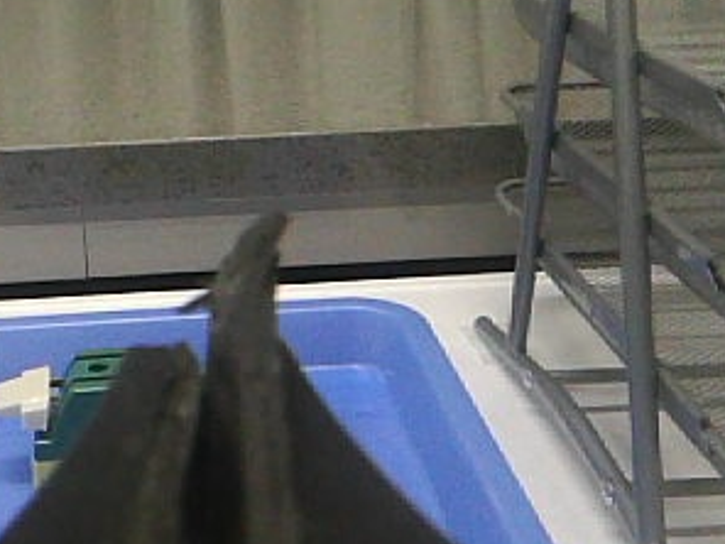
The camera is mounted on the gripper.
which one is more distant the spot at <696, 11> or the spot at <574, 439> I'd go with the spot at <696, 11>.
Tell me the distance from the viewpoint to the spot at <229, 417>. Around 10.4 centimetres.
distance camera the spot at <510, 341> Roughly 63.2 centimetres.
